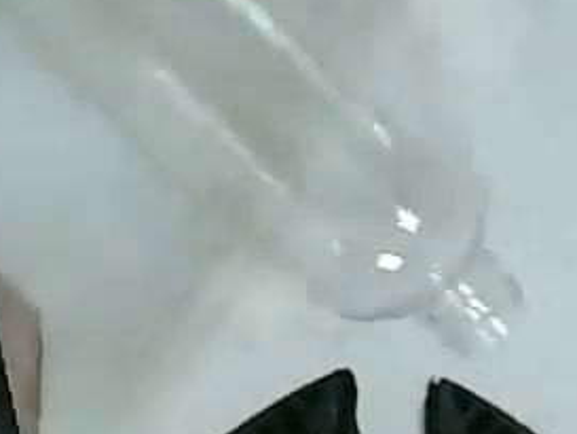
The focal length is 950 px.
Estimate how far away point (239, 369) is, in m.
0.23
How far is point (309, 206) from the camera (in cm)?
21.4
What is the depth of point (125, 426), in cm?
24.1
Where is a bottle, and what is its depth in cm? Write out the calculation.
Location: (161, 32)
Opposite edges: (185, 192), (313, 57)
Span in pixels = √((313 − 185)² + (192 − 57)²) = 186 px
Actual span ≈ 4.2 cm
Depth = focal length × actual span / span in pixels = 950 × 4.2 / 186 = 21.5 cm
